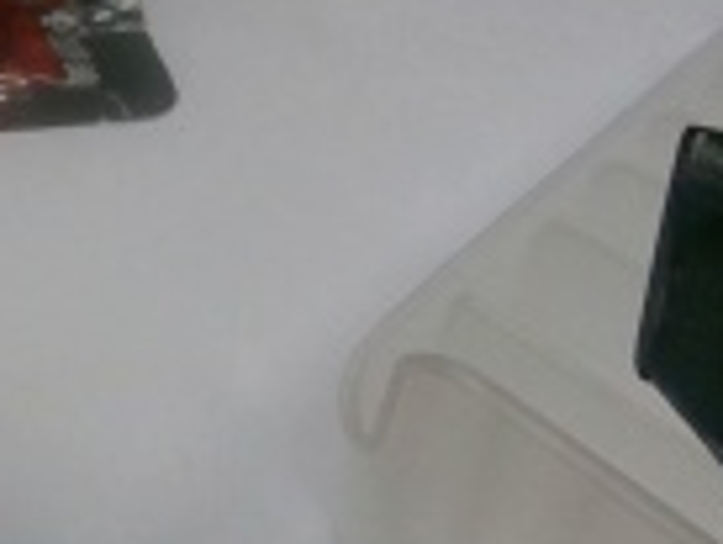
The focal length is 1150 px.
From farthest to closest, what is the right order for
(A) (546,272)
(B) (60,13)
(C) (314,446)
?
(B) (60,13) > (C) (314,446) > (A) (546,272)

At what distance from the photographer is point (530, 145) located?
355 mm

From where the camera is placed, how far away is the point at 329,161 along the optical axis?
338mm

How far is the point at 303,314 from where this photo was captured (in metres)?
0.296

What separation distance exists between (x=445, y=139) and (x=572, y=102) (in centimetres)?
4.6

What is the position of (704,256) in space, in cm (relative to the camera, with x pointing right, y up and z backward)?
(2.6, 0.2, -10.1)

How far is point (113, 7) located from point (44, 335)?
13.2 centimetres

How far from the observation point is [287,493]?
0.260 meters

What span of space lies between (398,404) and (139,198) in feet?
0.501

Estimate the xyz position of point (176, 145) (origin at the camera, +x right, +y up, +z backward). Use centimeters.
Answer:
(-5.4, 3.7, -33.3)

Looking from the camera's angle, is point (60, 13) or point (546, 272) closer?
point (546, 272)

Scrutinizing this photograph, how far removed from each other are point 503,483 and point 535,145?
0.625ft

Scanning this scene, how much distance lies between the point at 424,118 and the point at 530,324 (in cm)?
14.2

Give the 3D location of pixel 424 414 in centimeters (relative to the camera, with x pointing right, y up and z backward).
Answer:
(0.8, -2.1, -18.2)

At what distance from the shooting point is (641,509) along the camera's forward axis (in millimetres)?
163

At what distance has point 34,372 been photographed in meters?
0.270

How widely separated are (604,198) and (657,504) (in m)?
0.103

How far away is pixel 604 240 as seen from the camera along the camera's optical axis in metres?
0.246

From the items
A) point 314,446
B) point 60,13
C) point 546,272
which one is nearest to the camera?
point 546,272

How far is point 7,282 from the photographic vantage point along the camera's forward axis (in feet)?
0.942

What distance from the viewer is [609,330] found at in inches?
9.04
